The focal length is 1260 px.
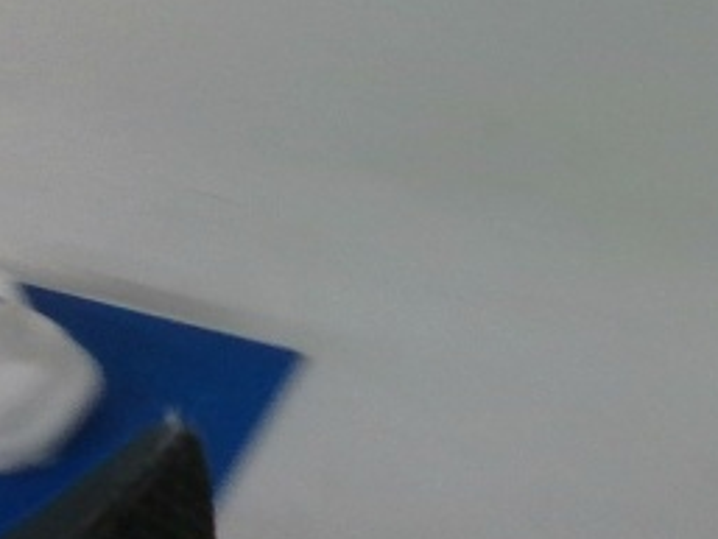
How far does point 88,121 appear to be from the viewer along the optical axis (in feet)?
1.63

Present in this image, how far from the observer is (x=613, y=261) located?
43.6 cm

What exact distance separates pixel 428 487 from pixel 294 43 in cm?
23.7

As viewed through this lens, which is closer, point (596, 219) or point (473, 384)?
point (473, 384)

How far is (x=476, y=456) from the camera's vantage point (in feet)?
1.23

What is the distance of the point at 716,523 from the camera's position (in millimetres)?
357

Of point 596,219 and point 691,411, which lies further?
point 596,219

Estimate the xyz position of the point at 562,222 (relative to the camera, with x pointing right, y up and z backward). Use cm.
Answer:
(7.3, 1.7, -45.2)

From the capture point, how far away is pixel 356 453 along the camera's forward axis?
37.7cm

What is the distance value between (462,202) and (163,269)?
108 millimetres

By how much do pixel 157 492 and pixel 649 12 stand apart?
491 millimetres

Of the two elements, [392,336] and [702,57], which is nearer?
[392,336]

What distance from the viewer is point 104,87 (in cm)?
51.3

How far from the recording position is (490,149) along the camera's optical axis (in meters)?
0.48

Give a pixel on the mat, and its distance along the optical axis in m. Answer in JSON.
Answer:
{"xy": [180, 395], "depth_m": 0.393}

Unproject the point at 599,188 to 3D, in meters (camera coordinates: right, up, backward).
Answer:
(0.090, 0.030, -0.465)

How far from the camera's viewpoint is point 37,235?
45.0 cm

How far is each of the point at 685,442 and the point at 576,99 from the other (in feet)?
0.59
